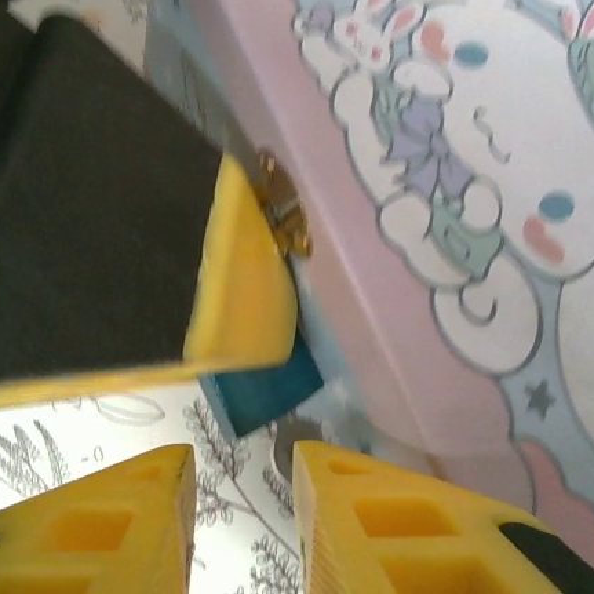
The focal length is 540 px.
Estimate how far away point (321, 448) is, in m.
0.086
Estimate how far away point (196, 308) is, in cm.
7.7
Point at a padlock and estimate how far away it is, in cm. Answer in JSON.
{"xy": [284, 208], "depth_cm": 9.8}
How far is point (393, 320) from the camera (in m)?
0.087
